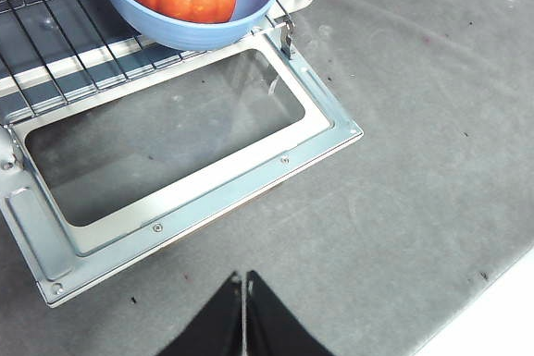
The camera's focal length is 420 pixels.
How far is the rack at (15, 27) displaced vertically from the end effector's aim, in the end effector frame (centimetres)?
Answer:
up 7.0 cm
How far does the hand need to go straight ahead to be even with the rack at (15, 27) (centimetres)?
Answer:
~26.9 cm
how much to nudge the hand left or right for the rack at (15, 27)
Give it in centimetres.
Answer:
left 19.1 cm
